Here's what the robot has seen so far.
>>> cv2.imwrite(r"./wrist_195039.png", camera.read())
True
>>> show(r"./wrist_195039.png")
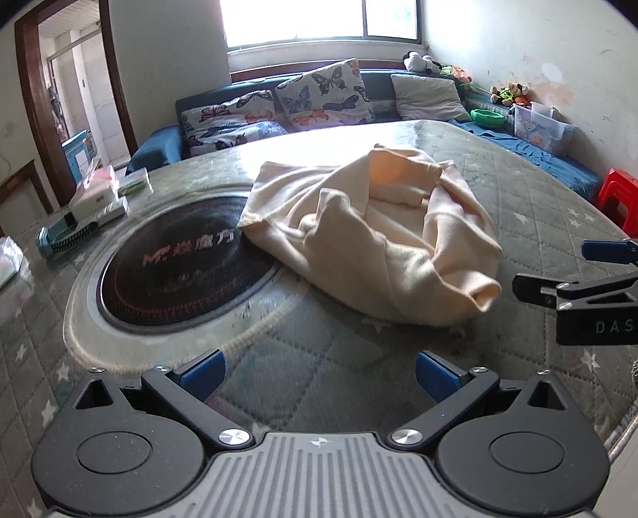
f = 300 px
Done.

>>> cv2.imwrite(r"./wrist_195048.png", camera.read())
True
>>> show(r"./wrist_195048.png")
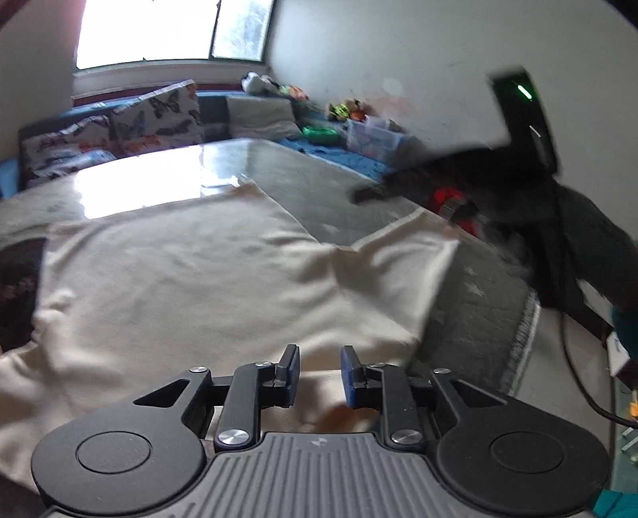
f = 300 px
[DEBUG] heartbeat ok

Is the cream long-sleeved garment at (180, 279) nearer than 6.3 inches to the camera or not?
nope
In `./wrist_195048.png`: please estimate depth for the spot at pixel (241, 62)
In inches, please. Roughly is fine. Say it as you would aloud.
ninety-three inches
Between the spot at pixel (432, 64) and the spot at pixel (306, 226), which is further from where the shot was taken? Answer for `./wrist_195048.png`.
the spot at pixel (432, 64)
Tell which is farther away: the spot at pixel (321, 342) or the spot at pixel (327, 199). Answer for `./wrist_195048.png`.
the spot at pixel (327, 199)
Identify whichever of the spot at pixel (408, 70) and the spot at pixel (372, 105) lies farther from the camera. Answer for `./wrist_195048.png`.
the spot at pixel (372, 105)
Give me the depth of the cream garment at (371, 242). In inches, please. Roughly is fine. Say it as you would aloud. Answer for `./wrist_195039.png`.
eight inches
